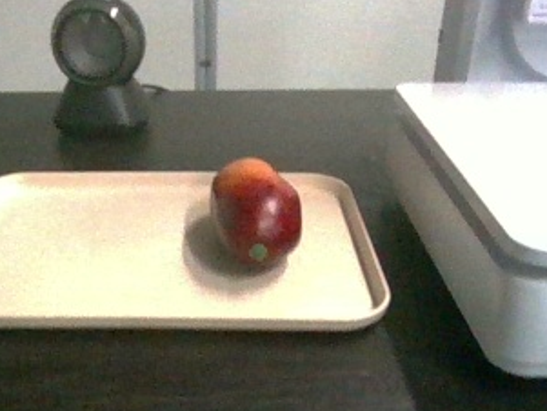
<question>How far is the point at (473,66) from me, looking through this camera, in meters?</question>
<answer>~0.698 m.</answer>
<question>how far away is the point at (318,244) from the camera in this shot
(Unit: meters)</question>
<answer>~0.540 m.</answer>
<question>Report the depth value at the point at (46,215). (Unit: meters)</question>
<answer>~0.576 m.</answer>
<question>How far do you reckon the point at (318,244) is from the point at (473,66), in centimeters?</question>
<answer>~26.5 cm.</answer>
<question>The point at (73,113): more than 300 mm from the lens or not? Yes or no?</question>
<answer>Yes.</answer>
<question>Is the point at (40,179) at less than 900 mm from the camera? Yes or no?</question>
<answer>Yes.</answer>
